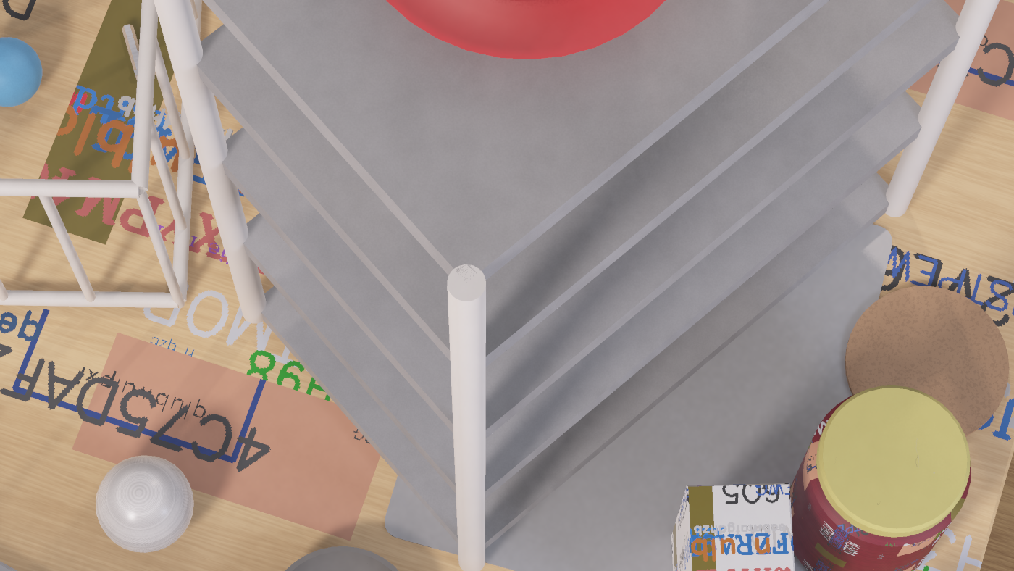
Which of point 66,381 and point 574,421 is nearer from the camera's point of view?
point 574,421

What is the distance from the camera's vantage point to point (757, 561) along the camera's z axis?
4.907 ft

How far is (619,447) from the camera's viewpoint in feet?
5.405

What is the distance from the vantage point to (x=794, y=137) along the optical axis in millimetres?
1412

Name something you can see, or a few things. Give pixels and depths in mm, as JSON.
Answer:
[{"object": "coaster", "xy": [931, 351], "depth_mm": 1663}]

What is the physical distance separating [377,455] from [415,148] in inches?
21.28

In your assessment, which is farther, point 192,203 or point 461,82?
point 192,203

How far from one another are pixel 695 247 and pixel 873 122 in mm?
209

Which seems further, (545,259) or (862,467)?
(862,467)

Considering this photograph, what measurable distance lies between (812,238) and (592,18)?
0.565 metres

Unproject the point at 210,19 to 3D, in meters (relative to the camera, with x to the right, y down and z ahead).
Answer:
(-0.186, -0.167, 1.731)

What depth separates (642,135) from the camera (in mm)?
1133

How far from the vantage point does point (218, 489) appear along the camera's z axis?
1.639m

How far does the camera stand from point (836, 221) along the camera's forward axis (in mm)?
1675

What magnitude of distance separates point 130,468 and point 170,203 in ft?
0.526

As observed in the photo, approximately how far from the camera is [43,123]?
1.709 m

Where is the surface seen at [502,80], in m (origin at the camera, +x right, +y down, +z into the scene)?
(-0.002, -0.085, 1.140)

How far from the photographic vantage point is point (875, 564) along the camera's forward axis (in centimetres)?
154.1
